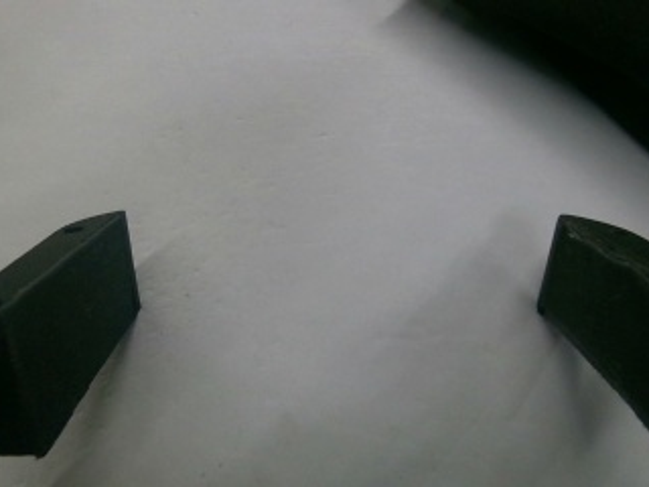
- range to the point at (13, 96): 117 millimetres.
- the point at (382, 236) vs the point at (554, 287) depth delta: 23 millimetres.
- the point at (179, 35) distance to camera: 130 millimetres.
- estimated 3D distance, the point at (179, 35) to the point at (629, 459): 154 millimetres.
